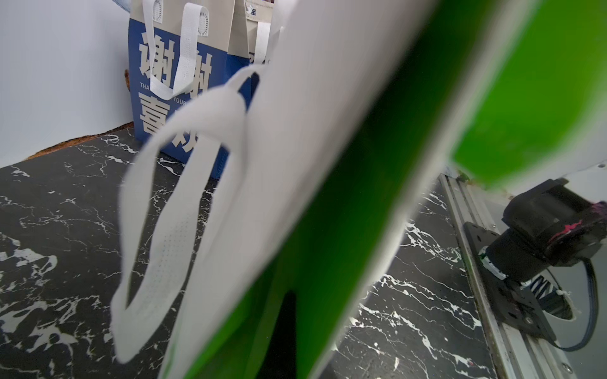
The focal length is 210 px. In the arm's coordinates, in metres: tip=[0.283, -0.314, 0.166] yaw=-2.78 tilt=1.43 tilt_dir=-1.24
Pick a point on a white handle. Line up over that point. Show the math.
White handle: pixel (161, 90)
Spot straight below the gripper: below the picture
Gap right in the picture ≈ -0.207 m
Gap up in the picture ≈ 0.296 m
Picture right, in the arm's axes = (cos(yaw), sin(yaw)) = (cos(-2.78), sin(-2.78)) = (-0.935, -0.354)
Picture up, in the arm's axes = (-sin(yaw), cos(yaw)) = (0.354, -0.935)
Move = gap right × picture right + gap up × picture up = -0.207 × (-0.935, -0.354) + 0.296 × (0.354, -0.935) = (0.298, -0.203) m
New position = tip + move = (0.283, -0.314) + (0.298, -0.203) = (0.581, -0.517) m
Distance to move = √(0.298² + (-0.203)²) = 0.361 m
Lined up already (within 0.02 m)? 0.361 ≥ 0.02, so no
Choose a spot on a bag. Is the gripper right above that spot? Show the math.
Bag: pixel (199, 50)
Spot straight below the gripper: below the picture
Gap right in the picture ≈ -0.145 m
Gap up in the picture ≈ 0.290 m
Picture right, in the arm's axes = (cos(yaw), sin(yaw)) = (cos(-2.78), sin(-2.78)) = (-0.935, -0.354)
Picture up, in the arm's axes = (-sin(yaw), cos(yaw)) = (0.354, -0.935)
Move = gap right × picture right + gap up × picture up = -0.145 × (-0.935, -0.354) + 0.290 × (0.354, -0.935) = (0.238, -0.220) m
New position = tip + move = (0.283, -0.314) + (0.238, -0.220) = (0.521, -0.534) m
Distance to move = √(0.238² + (-0.220)²) = 0.324 m
Lined up (within 0.02 m)? 0.324 ≥ 0.02, so no
